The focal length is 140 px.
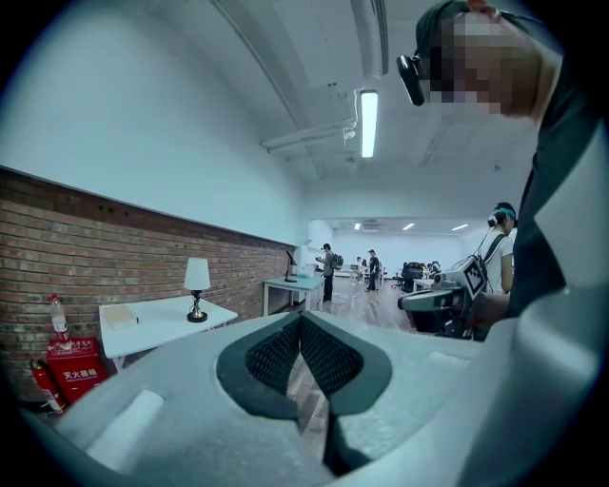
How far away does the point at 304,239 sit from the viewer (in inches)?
133.26

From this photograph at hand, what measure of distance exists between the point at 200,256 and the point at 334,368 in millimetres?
1531

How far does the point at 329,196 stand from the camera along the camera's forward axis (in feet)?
10.898

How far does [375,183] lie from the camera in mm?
3014

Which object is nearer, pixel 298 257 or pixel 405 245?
pixel 298 257

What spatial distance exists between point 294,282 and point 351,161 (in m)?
2.362

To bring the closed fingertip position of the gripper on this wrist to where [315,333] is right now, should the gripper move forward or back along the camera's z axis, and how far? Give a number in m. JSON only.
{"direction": "back", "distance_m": 0.025}

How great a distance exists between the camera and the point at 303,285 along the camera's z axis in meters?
2.133

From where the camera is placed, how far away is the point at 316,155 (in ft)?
7.987

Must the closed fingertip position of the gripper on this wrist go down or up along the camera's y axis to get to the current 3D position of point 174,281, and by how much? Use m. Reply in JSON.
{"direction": "down", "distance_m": 0.279}

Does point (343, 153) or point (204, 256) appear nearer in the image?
point (204, 256)

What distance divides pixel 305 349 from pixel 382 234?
21.516ft

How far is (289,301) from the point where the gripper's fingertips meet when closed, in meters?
3.439

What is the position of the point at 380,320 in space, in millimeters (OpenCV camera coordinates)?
(1553, 1573, 2470)

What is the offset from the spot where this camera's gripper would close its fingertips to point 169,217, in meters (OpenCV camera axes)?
(-1.096, -0.255, 0.811)

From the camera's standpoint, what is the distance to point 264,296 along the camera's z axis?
223.0 centimetres

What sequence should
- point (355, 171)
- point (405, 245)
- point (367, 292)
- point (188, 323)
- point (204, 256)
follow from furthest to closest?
point (405, 245) > point (367, 292) > point (355, 171) > point (204, 256) > point (188, 323)

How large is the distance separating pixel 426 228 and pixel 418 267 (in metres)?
3.011

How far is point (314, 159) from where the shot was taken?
2743mm

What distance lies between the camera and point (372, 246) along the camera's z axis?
224.44 inches

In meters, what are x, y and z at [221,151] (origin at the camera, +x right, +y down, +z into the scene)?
(-0.832, -0.925, 1.212)

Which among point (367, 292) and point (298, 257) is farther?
point (367, 292)

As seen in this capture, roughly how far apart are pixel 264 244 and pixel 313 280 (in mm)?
1158

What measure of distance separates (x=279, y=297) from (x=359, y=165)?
11.103 ft

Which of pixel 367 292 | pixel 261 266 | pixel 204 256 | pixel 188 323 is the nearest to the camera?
pixel 188 323

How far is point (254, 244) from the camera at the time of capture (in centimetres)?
203.0

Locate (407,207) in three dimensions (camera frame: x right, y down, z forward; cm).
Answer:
(233.8, -76.1, 274.0)
